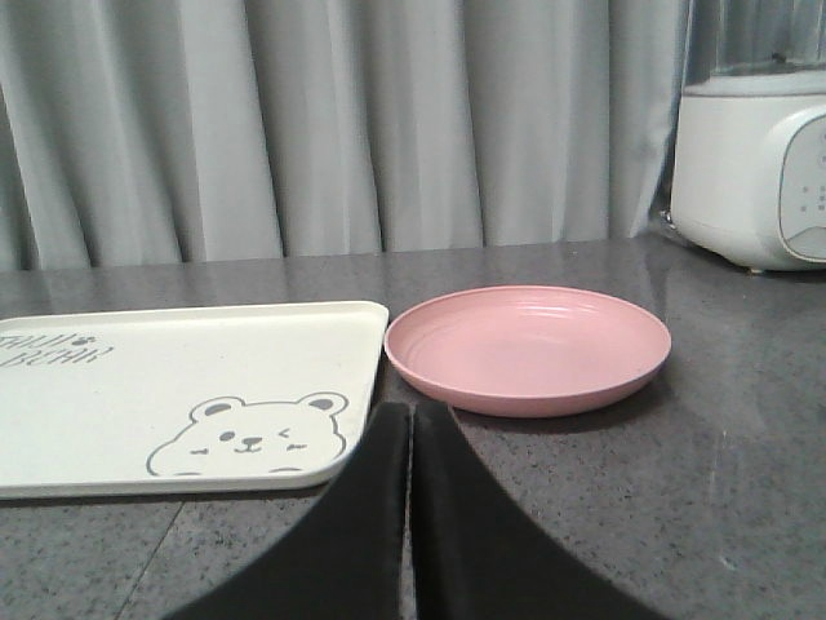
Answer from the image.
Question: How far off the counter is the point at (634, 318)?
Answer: ~0.026 meters

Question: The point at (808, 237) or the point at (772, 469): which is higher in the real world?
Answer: the point at (808, 237)

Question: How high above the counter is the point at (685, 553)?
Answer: ~0.000 meters

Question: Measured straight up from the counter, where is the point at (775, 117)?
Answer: ~0.152 meters

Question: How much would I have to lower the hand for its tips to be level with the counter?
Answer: ~0.140 meters

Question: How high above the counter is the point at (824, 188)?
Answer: ~0.090 meters

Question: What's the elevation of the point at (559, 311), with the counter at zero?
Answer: ~0.016 meters

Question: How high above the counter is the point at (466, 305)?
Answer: ~0.022 meters

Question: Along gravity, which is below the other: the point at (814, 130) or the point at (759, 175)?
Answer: the point at (759, 175)

